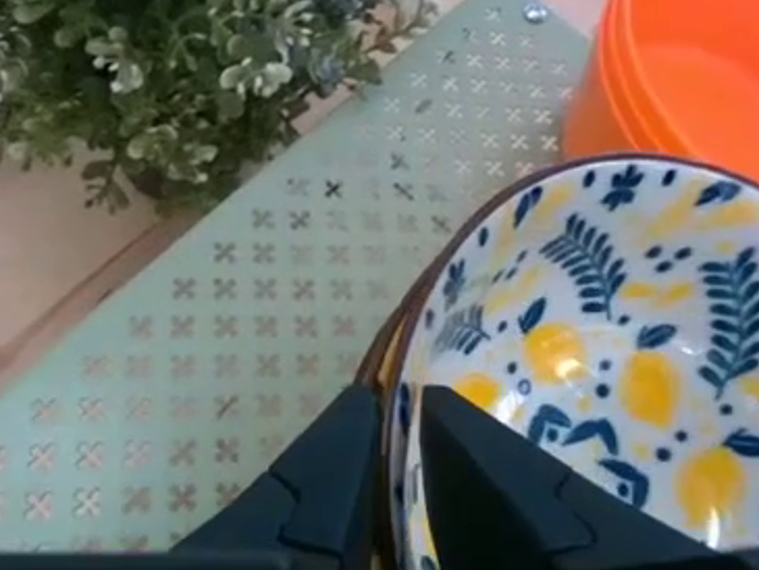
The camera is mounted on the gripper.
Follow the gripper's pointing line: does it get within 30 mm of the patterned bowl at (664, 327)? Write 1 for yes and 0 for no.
0
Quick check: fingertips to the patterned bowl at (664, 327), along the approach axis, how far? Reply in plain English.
Approximately 47 mm.
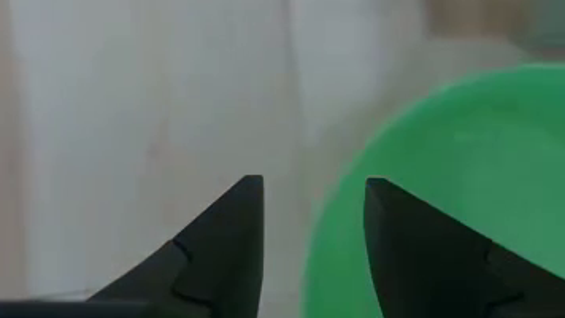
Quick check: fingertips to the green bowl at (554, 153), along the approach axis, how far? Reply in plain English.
Approximately 39 mm.
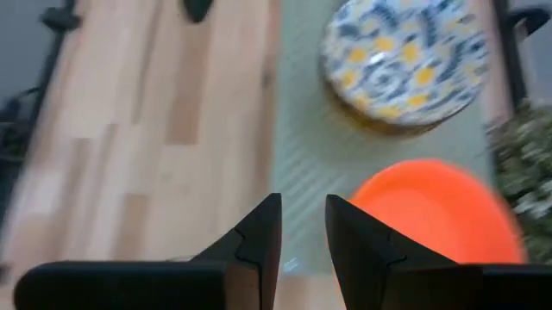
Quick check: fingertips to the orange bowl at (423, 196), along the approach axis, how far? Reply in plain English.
Approximately 94 mm.
